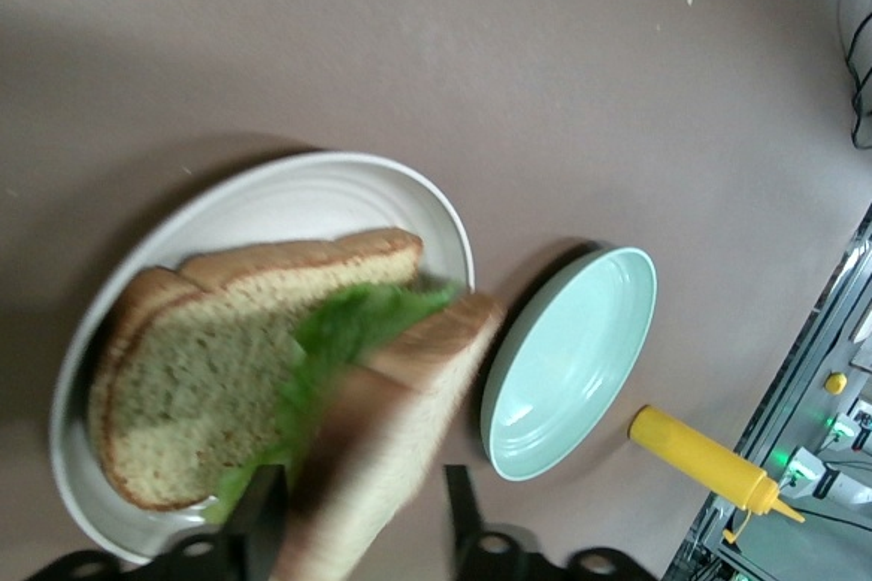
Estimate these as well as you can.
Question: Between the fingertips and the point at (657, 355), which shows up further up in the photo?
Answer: In the photo, the point at (657, 355) appears further up.

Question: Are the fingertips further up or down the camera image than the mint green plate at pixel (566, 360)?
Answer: In the camera image, the fingertips appear further down.

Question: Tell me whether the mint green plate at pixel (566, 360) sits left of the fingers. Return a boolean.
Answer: false

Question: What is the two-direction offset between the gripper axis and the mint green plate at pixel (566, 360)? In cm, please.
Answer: The gripper should go 14.5 cm right and 3.2 cm down.

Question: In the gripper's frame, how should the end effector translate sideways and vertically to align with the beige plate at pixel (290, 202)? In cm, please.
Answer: Aligning the claw with the beige plate at pixel (290, 202) in gripper coordinates takes 3.3 cm left and 8.6 cm up.

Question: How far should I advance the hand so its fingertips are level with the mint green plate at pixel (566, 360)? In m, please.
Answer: Estimated 0.301 m.

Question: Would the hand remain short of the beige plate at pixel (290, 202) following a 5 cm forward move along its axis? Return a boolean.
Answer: true

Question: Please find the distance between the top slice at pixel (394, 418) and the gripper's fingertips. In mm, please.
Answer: approx 31 mm

